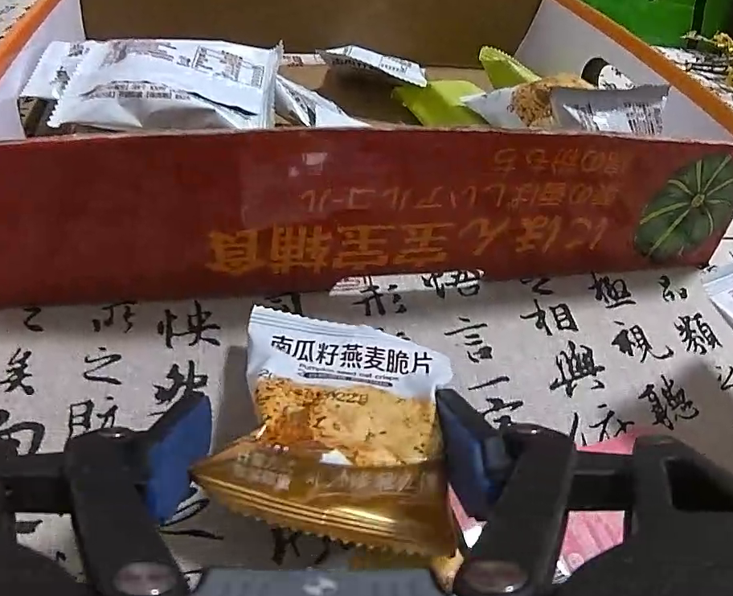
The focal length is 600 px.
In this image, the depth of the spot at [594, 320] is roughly 22.8 cm.
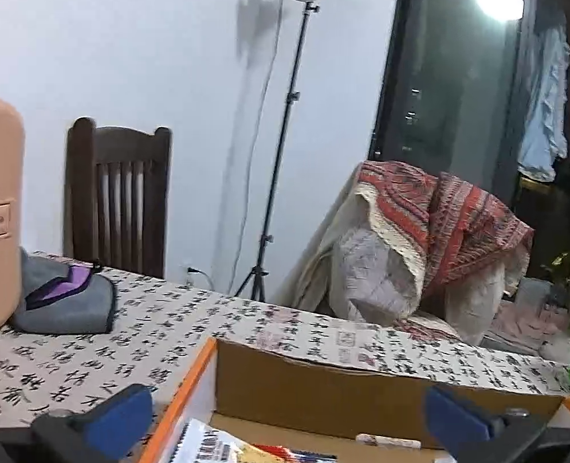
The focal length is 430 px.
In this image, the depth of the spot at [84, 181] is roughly 71.7 cm.
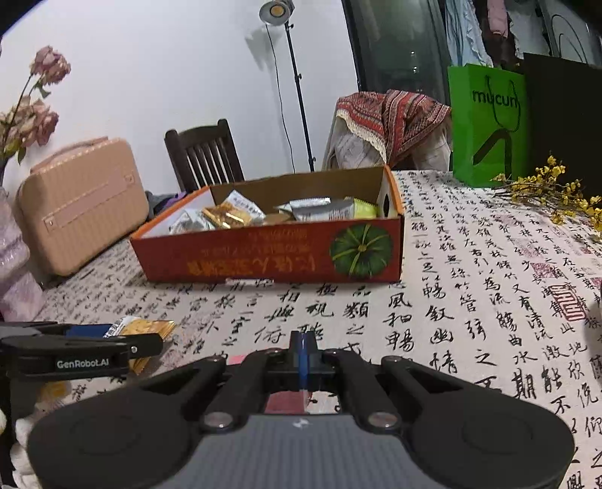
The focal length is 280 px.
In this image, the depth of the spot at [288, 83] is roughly 151.6 cm.
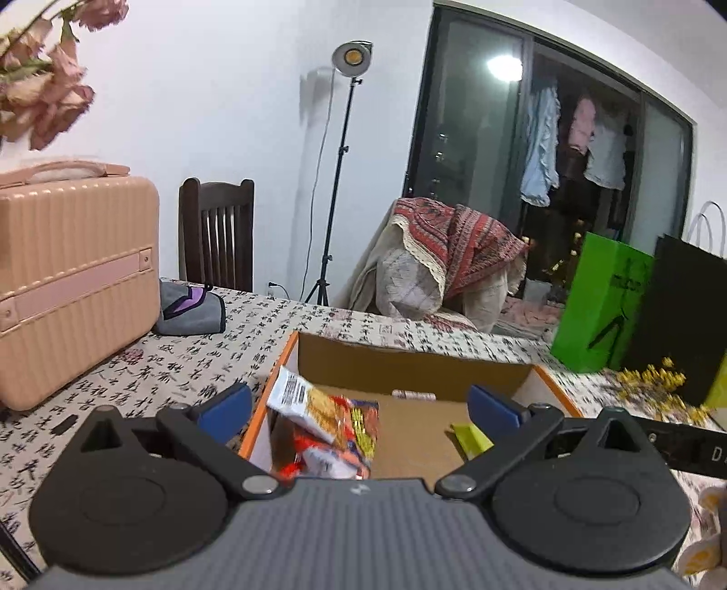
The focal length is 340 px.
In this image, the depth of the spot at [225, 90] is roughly 78.5 cm.
